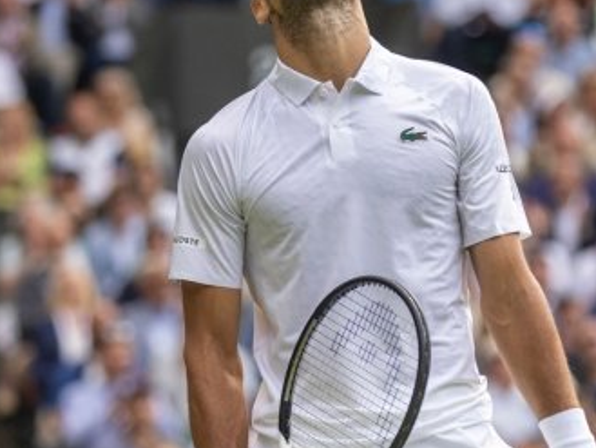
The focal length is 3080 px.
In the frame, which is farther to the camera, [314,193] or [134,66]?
[134,66]

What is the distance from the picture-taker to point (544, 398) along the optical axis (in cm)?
642

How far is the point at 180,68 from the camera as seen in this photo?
18840 mm

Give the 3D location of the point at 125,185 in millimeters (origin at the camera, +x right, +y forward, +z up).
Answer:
(-875, 15701, 194)

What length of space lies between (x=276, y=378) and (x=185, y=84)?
12.5 m

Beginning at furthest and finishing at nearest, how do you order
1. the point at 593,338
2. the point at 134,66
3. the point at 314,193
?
the point at 134,66, the point at 593,338, the point at 314,193

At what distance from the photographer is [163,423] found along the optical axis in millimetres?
14185

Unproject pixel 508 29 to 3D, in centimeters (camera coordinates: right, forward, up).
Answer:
(125, 1821, 115)

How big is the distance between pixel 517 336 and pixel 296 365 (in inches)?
18.6

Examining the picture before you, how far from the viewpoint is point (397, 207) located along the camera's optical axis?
642 cm

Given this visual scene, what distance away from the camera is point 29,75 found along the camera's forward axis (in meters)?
17.7

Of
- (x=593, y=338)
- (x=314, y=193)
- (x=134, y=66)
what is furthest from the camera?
(x=134, y=66)

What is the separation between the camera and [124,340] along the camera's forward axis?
14.5 m

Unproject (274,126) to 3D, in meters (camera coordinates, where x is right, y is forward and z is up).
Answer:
(-0.05, 6.52, 0.21)

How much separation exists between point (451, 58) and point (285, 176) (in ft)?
38.3

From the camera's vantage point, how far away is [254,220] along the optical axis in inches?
254

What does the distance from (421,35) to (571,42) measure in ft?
3.92

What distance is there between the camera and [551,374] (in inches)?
252

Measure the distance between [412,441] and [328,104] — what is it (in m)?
0.74

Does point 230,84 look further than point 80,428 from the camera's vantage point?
Yes

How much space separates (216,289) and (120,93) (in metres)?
10.5

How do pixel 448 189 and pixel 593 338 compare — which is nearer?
pixel 448 189

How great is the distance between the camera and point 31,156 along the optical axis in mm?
16816
